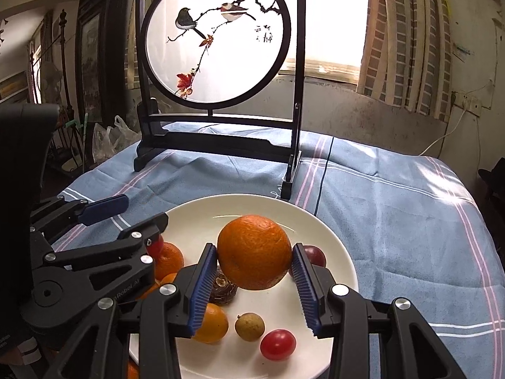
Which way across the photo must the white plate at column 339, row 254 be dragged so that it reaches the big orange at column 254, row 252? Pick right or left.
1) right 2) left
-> 2) left
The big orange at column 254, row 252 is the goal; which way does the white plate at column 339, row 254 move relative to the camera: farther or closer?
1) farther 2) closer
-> 2) closer
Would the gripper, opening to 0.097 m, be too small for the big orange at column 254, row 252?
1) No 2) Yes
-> 1) No
